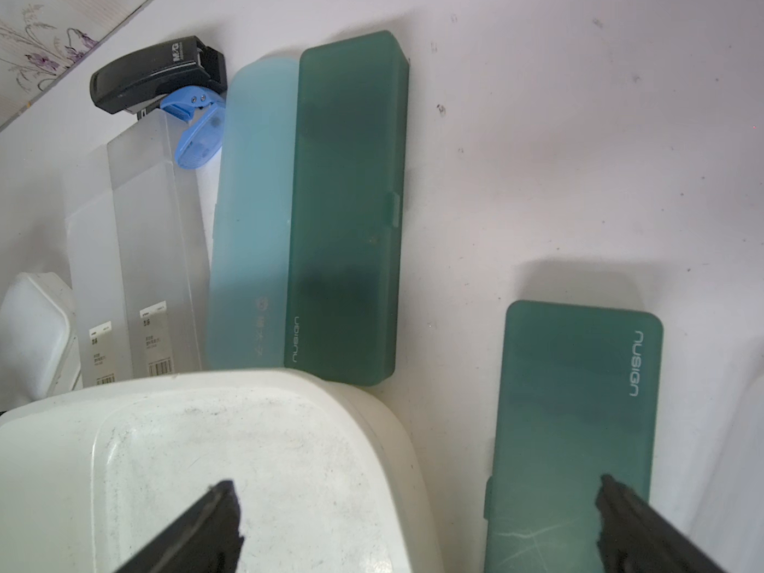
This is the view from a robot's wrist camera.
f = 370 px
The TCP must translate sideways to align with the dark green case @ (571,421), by 0.08 meters right.
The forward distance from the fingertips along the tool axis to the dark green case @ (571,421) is 0.07 meters.
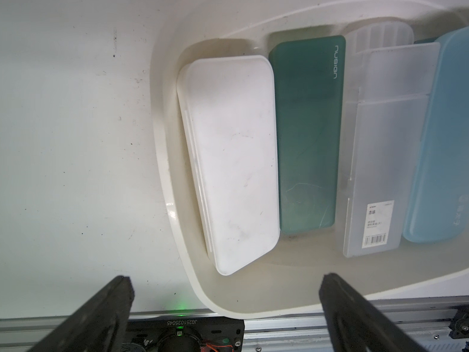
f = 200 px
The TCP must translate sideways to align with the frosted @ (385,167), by 0.17 meters right.
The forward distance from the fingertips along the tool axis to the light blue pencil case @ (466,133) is 0.14 meters.
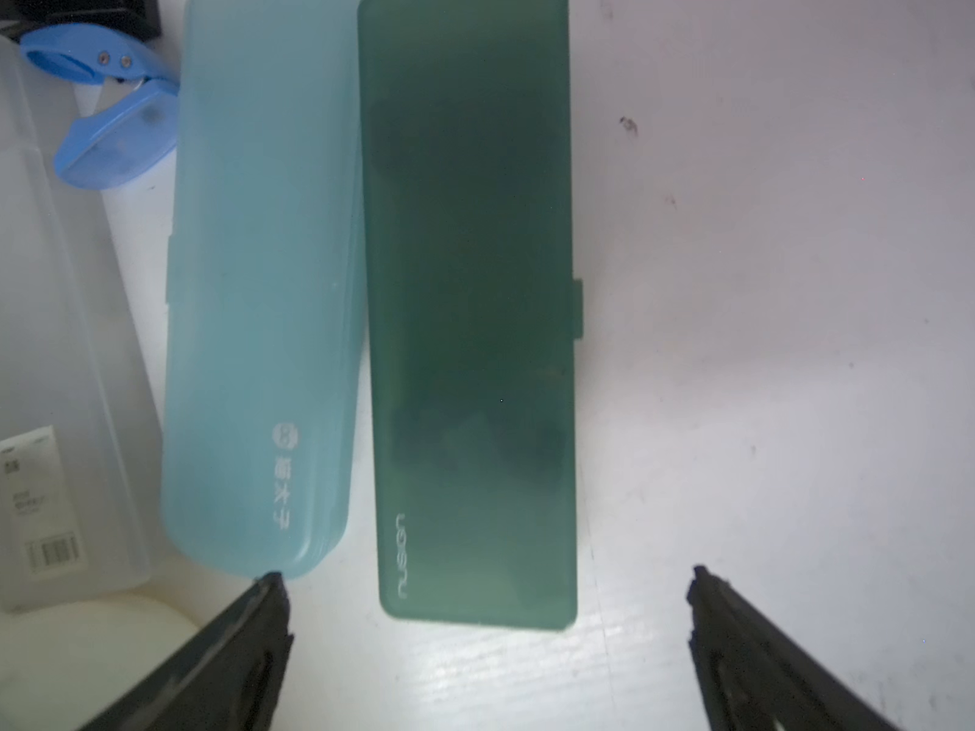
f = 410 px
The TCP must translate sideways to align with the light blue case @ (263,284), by 0.08 meters left.
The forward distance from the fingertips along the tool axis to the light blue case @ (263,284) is 0.09 meters.
